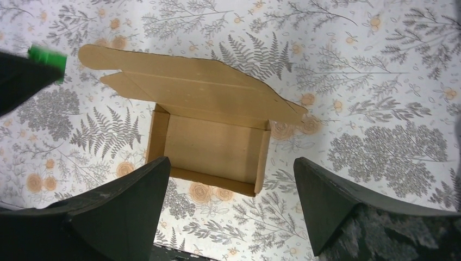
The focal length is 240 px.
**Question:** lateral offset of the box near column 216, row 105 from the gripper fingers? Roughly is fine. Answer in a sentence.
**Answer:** Lining my fingers up with the box near column 216, row 105 takes a sideways move of 2 cm to the left.

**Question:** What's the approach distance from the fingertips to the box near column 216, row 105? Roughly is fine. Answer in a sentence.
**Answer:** Moving straight along its axis, the tool tip reaches the level of the box near column 216, row 105 after 15 cm.

